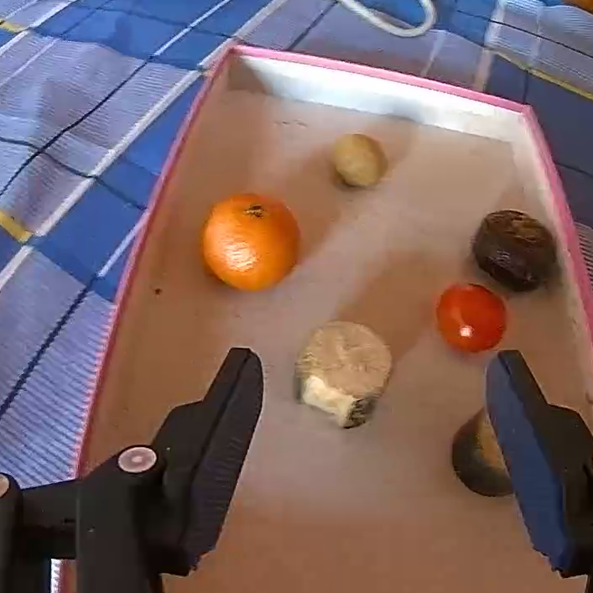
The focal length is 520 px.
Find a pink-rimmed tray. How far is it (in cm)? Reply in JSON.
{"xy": [360, 584], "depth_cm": 14.5}
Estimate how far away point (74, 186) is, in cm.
23.2
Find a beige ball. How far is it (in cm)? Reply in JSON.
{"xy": [360, 159], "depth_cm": 25.3}
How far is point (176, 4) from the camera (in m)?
0.367
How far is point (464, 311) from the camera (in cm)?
20.5
